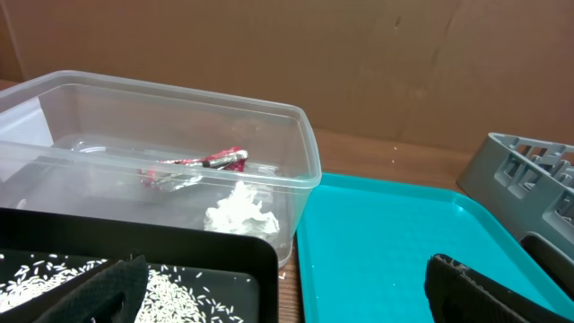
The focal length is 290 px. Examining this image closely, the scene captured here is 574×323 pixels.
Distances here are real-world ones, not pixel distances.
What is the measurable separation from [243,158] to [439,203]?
0.32m

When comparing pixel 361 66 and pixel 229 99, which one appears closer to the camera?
pixel 229 99

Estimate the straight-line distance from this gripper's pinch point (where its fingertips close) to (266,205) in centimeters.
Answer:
17.3

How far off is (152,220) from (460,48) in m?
0.61

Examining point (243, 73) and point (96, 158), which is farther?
point (243, 73)

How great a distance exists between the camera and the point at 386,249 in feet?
1.15

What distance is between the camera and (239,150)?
0.40 m

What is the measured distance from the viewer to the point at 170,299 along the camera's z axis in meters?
0.24

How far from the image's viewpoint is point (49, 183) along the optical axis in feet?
0.79

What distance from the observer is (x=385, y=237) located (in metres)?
0.37

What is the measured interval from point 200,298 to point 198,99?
0.25 meters

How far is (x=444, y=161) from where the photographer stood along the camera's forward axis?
2.011 ft

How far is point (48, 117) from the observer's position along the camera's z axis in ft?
1.11

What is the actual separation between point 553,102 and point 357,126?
0.42 meters

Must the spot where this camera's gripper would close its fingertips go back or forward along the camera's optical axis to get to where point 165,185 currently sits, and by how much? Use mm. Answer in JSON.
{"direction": "forward", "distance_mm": 152}

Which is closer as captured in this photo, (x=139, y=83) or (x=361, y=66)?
(x=139, y=83)

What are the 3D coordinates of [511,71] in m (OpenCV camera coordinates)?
(0.453, -0.184, 0.583)

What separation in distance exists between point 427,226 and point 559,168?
33.9 cm

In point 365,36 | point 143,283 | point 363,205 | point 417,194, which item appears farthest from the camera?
point 365,36

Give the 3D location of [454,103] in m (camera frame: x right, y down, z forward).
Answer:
(0.354, -0.125, 0.615)

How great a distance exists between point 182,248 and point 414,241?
11.05 inches

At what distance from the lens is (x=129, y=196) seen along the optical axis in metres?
0.25

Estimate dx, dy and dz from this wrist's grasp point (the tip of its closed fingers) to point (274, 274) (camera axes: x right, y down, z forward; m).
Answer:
(-0.010, 0.063, 0.157)

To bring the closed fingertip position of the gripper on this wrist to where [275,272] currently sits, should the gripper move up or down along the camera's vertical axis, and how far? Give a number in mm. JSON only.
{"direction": "down", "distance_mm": 61}

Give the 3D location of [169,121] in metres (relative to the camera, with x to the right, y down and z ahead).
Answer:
(-0.162, -0.056, 0.400)

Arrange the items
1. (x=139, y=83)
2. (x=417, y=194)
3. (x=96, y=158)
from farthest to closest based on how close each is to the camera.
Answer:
1. (x=417, y=194)
2. (x=139, y=83)
3. (x=96, y=158)

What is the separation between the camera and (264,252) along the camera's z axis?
0.27 meters
